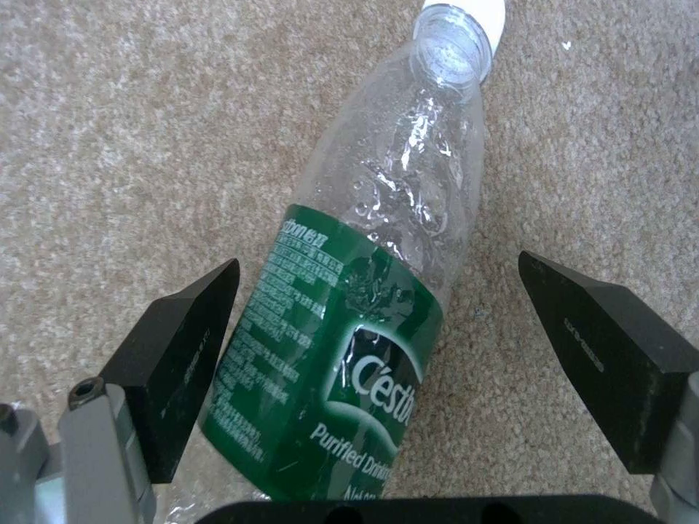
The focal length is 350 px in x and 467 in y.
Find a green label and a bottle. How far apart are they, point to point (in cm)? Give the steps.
Green label: pixel (321, 370), depth: about 8.2 cm
Bottle: pixel (309, 410), depth: about 8.1 cm
Difference across the image: about 0.7 cm
Depth difference = 8.2 - 8.1 = 0.1 cm
Straight-line distance = sqrt(difference across the image^2 + depth difference^2) = sqrt(0.7^2 + 0.1^2) = 0.7 cm
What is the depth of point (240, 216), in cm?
15.3
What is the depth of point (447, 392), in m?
0.144
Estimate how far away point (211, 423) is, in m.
0.087
